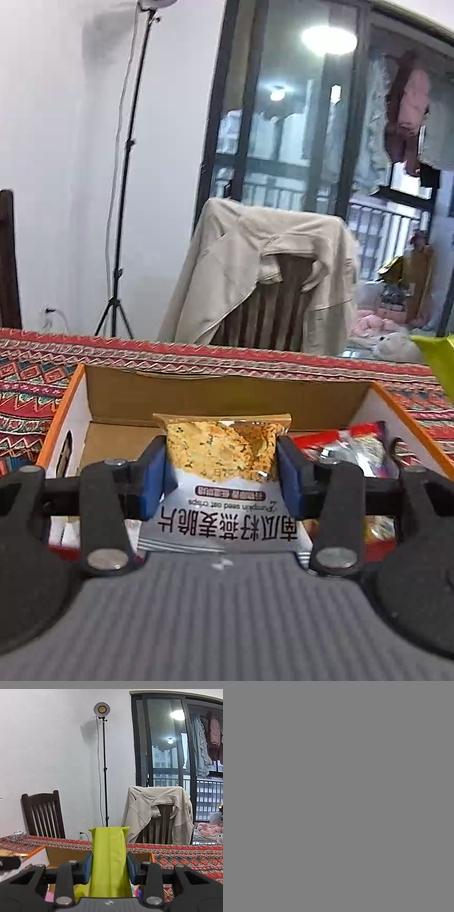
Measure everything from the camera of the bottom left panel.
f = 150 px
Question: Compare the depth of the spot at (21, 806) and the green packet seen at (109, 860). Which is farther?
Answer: The spot at (21, 806).

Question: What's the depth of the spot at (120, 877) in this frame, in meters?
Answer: ~0.103 m.

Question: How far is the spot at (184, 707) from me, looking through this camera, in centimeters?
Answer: ~169.2 cm.

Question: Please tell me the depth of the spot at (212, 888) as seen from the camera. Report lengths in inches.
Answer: ~2.0 in.

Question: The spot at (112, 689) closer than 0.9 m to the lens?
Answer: No.

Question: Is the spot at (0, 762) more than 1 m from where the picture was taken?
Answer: No.

